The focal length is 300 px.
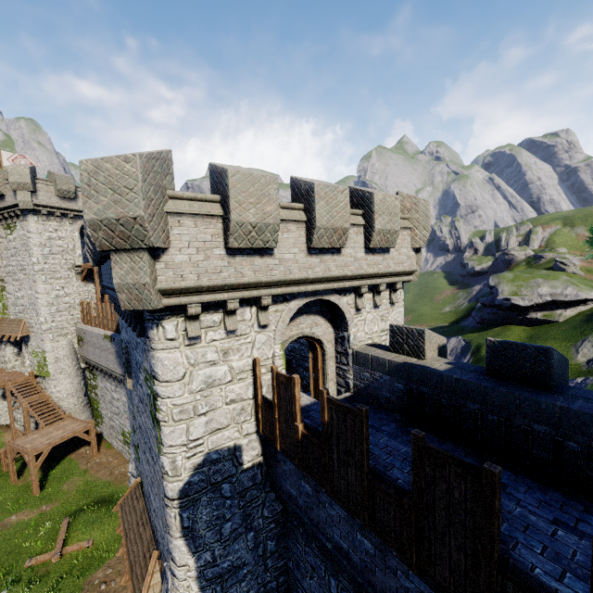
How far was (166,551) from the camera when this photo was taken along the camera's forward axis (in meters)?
8.41

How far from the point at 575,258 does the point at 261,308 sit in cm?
6683

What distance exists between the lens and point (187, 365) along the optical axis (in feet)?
24.6

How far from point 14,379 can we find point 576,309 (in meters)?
62.2

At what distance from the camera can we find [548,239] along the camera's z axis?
65.6 m

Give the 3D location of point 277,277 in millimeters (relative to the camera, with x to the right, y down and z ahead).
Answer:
(-529, -529, 8258)

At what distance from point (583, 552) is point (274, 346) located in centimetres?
692

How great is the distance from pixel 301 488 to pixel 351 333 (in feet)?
16.7

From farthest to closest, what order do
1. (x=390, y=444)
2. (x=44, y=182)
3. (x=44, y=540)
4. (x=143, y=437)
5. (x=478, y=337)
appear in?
(x=478, y=337)
(x=44, y=182)
(x=44, y=540)
(x=143, y=437)
(x=390, y=444)

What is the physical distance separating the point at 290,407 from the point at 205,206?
5.20 m

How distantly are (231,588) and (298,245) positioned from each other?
970 cm

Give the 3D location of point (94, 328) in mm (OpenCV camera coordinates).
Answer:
(-16942, 2675, 24812)

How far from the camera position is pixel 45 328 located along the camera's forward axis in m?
24.9

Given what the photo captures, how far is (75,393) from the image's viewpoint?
2586cm

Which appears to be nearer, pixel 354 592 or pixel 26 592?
pixel 354 592

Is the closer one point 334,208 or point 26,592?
point 334,208

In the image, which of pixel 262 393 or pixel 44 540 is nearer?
pixel 262 393

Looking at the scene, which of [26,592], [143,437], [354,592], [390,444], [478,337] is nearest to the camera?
[390,444]

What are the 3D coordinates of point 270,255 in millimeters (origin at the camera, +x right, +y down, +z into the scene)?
(-725, -1132, 8141)

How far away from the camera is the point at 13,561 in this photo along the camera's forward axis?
618 inches

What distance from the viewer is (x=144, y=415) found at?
384 inches

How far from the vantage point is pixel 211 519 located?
7914mm

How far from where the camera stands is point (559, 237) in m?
64.8
